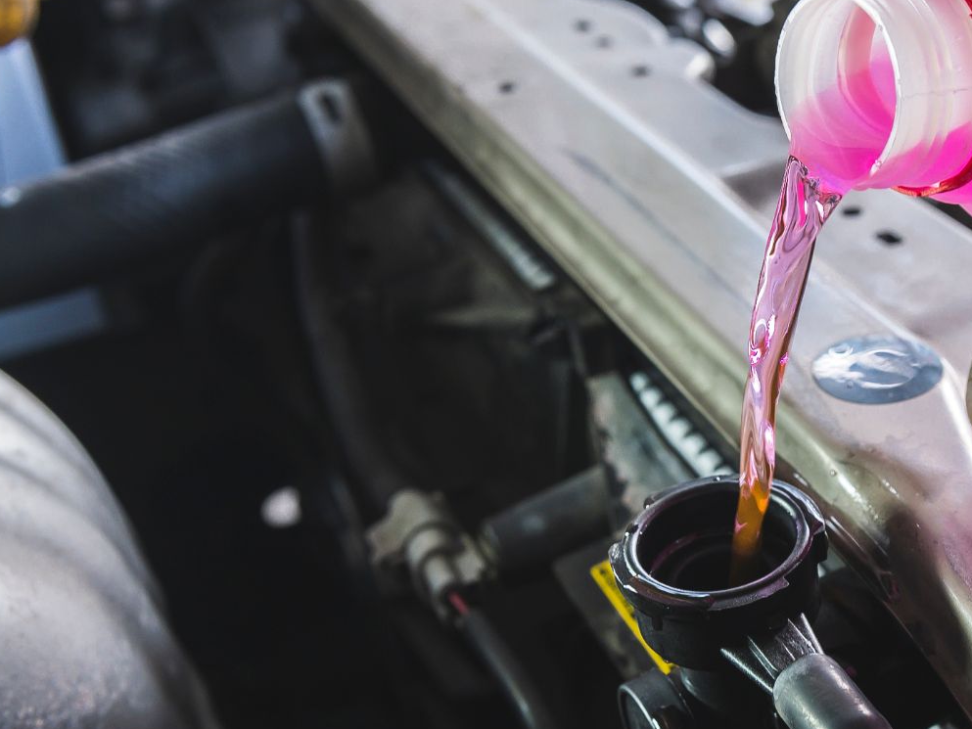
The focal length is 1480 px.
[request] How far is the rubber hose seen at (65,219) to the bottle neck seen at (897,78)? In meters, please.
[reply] Roughly 0.434 m
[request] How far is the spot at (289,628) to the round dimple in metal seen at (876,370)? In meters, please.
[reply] Roughly 0.528 m
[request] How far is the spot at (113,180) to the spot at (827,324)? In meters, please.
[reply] Roughly 0.368 m
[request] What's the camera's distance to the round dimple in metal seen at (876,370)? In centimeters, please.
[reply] Roughly 40.6 cm
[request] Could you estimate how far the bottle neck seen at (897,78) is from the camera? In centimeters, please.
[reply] Roughly 32.6 cm
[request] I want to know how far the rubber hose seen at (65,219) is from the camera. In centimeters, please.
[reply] Roughly 63.7 cm
